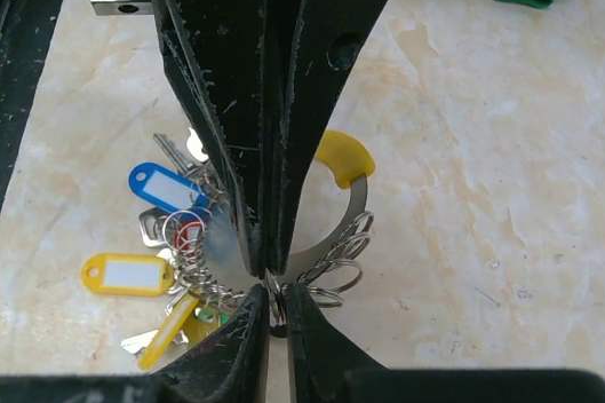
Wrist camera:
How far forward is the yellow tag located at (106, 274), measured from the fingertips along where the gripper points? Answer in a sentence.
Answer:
In the pointing direction, the distance still to close between the jaws and the yellow tag located at (106, 274) is 5.8 centimeters.
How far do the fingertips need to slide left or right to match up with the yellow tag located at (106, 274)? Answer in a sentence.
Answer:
The sideways correction needed to align the end effector with the yellow tag located at (106, 274) is 9.6 centimeters to the left.
